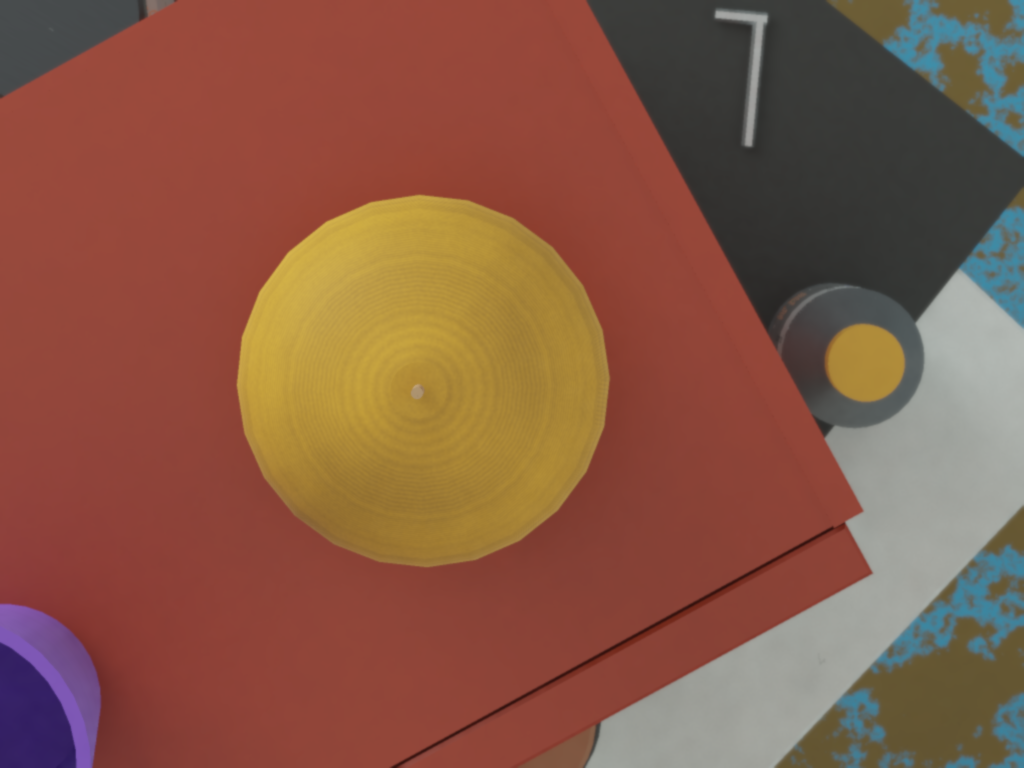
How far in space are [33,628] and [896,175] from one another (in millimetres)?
718

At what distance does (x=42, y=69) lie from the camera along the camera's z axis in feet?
4.019

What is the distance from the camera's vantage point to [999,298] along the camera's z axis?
2.069m

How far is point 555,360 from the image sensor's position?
26.18 inches

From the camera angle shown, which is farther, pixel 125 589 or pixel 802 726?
pixel 802 726

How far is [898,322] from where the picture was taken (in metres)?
1.227

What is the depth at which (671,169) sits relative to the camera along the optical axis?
2.391 feet

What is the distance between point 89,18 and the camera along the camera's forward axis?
4.016ft

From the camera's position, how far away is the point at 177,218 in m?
0.730

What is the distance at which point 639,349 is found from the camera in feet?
2.401

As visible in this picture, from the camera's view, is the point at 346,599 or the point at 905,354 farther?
the point at 905,354

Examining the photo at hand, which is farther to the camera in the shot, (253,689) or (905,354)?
(905,354)

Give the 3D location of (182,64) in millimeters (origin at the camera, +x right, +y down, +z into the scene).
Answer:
(-79, -76, 728)

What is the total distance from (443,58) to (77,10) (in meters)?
0.525

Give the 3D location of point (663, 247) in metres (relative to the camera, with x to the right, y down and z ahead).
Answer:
(0.036, -0.033, 0.730)

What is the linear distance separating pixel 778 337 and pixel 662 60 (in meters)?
0.139

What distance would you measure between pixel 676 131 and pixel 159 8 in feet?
0.766
